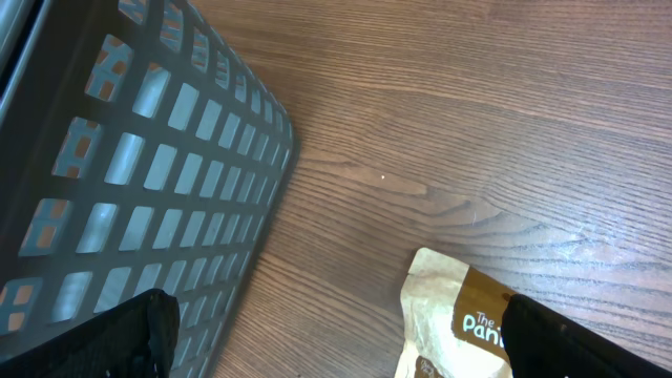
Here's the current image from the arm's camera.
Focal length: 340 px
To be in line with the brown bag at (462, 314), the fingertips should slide 95 mm to the right.
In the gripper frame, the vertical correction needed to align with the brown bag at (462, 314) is 124 mm down.
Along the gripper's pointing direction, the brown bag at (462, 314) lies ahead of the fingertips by 117 mm.
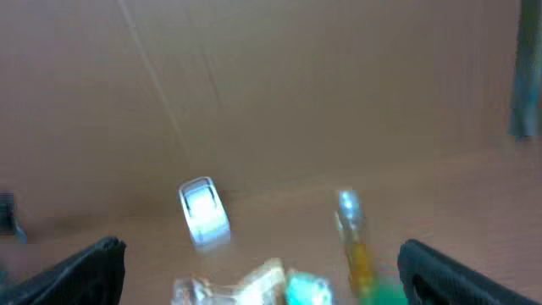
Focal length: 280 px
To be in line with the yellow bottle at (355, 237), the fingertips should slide 123 mm to the right.
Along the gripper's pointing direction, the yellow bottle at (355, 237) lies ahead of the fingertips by 236 mm.
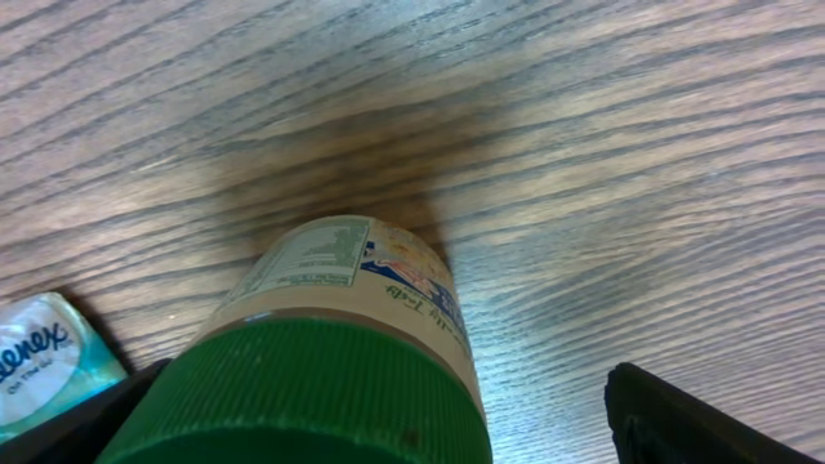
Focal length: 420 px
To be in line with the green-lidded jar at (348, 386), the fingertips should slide 8 mm to the left.
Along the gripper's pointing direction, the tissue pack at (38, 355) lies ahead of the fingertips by 19 mm.
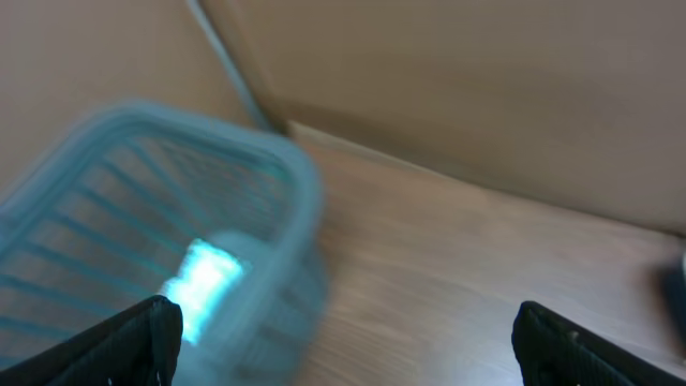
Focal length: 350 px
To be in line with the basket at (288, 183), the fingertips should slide 56 mm to the left.
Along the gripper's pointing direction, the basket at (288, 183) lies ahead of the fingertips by 252 mm.
